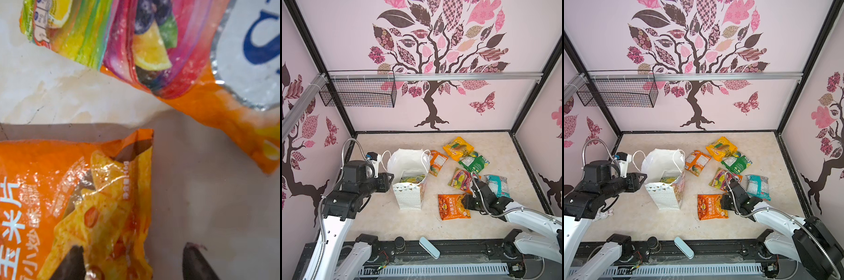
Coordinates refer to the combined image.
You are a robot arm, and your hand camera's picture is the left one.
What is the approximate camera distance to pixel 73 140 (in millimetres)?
130

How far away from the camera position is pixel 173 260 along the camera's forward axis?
113mm

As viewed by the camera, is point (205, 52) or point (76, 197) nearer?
point (205, 52)

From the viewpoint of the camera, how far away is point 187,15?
0.251ft

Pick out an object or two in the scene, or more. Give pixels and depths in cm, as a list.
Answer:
- orange corn-chip packet [35, 216]: 11.4 cm

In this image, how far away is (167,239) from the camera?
4.48 inches

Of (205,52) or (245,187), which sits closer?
(205,52)

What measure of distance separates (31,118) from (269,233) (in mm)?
140

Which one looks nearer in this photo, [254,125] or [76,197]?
[254,125]

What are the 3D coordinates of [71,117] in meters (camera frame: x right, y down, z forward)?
(-0.041, -0.013, 0.130)

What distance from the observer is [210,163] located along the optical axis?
0.105 metres

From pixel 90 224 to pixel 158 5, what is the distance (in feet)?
0.293

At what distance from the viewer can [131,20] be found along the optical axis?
86 millimetres

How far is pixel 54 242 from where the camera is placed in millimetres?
110

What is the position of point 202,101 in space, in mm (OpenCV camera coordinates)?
(23, -14, 84)

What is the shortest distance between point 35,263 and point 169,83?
0.349 ft

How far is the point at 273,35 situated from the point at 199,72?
2.4cm

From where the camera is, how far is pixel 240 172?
0.101 meters
